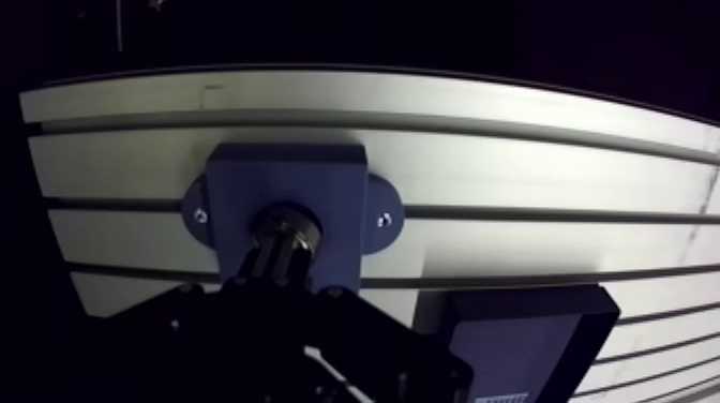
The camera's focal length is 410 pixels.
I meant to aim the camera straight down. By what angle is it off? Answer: approx. 27 deg
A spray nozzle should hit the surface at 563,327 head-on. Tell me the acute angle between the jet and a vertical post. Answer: approx. 1 deg
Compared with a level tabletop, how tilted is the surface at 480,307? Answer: approx. 90 deg
